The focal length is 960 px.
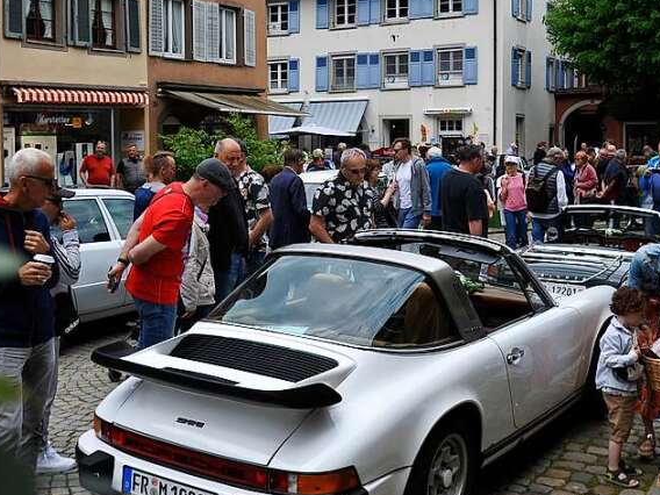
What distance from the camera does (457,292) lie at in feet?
17.6

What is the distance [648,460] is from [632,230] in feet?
19.5

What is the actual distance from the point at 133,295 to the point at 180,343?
52.8 inches

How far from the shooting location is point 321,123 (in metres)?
39.2

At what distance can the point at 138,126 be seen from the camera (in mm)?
21193

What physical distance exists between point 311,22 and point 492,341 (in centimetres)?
3585

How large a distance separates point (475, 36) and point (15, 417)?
3604 centimetres

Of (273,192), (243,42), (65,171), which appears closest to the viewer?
(273,192)

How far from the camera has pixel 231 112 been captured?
2268 cm

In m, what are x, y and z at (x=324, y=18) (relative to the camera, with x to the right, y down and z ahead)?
(-0.22, -9.61, 39.50)

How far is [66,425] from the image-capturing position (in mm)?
6577

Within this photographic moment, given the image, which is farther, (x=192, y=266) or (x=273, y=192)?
(x=273, y=192)

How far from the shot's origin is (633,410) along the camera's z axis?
5.72 metres

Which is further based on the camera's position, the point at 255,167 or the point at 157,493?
the point at 255,167

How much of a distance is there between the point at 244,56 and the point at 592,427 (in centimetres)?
1901

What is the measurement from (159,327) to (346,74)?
33933mm

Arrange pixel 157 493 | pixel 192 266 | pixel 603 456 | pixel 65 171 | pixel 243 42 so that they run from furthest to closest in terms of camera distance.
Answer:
pixel 243 42
pixel 65 171
pixel 192 266
pixel 603 456
pixel 157 493

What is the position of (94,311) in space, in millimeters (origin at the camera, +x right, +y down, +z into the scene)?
(-2249, 611, 9188)

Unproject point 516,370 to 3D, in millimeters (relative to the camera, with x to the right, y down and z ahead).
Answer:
(1059, 692, 5509)

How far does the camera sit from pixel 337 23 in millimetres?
39335

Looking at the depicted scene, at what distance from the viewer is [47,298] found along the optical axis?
4940 millimetres

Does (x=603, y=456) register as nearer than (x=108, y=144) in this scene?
Yes

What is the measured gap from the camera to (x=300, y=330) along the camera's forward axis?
5.19 metres
